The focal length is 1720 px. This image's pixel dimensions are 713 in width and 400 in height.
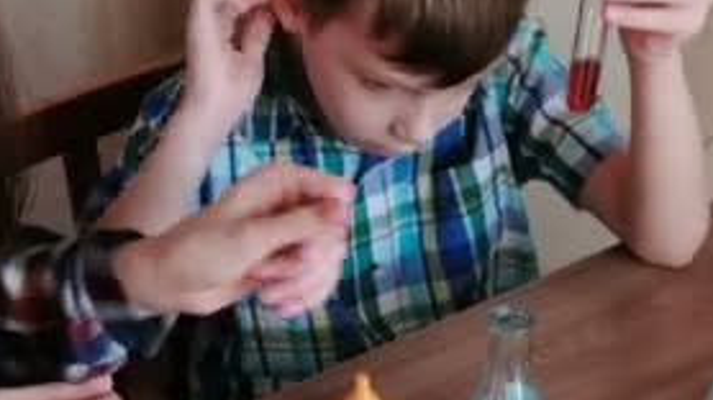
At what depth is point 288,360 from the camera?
1369 mm

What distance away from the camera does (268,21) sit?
4.24 ft

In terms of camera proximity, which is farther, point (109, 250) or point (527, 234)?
point (527, 234)

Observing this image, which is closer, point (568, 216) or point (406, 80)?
point (406, 80)

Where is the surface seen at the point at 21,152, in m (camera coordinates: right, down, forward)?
(-0.25, -0.04, 1.27)

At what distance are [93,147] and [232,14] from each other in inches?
7.3

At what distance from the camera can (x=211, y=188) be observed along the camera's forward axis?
1340mm

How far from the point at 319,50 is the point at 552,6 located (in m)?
0.56

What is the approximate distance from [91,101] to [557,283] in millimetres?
405

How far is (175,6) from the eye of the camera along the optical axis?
2402 millimetres

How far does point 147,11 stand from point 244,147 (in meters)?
1.07

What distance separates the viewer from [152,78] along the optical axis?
140cm

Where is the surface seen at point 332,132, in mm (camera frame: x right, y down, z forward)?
(-19, -53, 1341)

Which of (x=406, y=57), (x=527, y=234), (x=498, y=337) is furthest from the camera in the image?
(x=527, y=234)

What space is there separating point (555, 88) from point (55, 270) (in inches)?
17.7

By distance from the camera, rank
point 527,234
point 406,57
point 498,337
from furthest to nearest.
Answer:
point 527,234 → point 406,57 → point 498,337

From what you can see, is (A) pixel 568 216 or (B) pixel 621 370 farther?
(A) pixel 568 216

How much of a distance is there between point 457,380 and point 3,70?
0.38 metres

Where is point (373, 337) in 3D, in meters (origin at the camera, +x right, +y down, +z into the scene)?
(0.01, 0.11, 1.38)

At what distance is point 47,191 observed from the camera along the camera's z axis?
2.21 metres

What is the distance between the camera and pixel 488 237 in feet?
4.61

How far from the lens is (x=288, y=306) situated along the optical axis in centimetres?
106

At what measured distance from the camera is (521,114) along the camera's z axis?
1398mm
